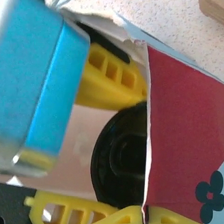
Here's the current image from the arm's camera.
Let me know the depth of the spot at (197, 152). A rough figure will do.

0.11 m.

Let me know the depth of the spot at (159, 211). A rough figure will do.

0.08 m.

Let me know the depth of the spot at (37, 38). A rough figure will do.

0.06 m.

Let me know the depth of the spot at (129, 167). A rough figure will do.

0.16 m.

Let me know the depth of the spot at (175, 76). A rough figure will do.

0.10 m.

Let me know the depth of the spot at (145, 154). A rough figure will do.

0.16 m.

